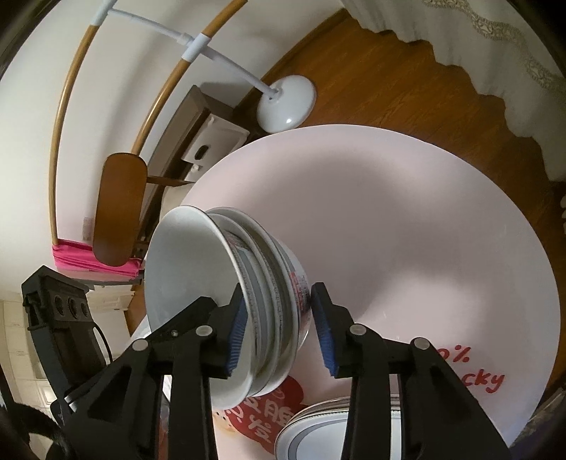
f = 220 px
**Question:** Where in the image do you see the round pink table, and how far from the camera (in centimetres)?
**Answer:** (x=406, y=230), 13 cm

**Question:** Between the spot at pixel (x=368, y=310) and the spot at pixel (x=128, y=288), what's the distance? Roughly is fine.
**Answer:** My estimate is 351 cm.

**Question:** How far from the camera would you say the spot at pixel (x=375, y=64) is? Roughly is fine.
**Answer:** 76 cm, roughly.

